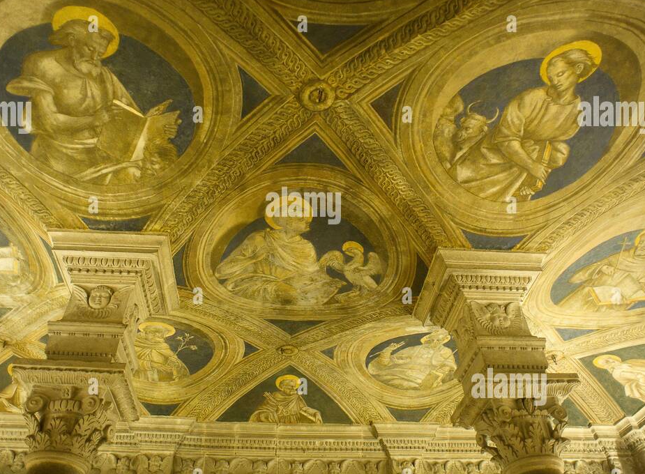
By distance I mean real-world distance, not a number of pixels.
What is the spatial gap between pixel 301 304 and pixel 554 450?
15.5ft

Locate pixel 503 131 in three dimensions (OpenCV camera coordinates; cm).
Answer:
(234, -137, 702)

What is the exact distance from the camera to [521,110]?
22.5ft

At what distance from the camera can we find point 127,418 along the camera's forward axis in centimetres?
650

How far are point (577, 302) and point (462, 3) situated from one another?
5.77m

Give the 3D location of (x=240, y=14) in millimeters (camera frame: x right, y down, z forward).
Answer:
(-932, -2517, 6029)

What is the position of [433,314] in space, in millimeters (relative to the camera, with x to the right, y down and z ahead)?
(1709, 1193, 8345)

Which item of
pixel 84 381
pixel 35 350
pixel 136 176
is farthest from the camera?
pixel 35 350

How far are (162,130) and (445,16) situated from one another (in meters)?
3.68

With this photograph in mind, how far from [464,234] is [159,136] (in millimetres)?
4479

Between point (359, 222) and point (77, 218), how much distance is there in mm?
4013

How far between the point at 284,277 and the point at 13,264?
426 centimetres

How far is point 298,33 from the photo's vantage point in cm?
622

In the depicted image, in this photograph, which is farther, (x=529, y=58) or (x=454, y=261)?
(x=454, y=261)

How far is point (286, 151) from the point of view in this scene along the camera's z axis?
730cm

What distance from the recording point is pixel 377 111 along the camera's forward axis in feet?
22.8

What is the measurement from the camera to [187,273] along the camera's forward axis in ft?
27.9

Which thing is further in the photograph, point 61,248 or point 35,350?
point 35,350

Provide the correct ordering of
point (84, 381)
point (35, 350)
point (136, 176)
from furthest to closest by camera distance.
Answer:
point (35, 350), point (136, 176), point (84, 381)

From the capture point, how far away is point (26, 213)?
7332mm

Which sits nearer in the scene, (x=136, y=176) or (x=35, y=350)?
(x=136, y=176)

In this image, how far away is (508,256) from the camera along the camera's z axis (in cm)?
783

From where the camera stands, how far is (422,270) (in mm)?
8380
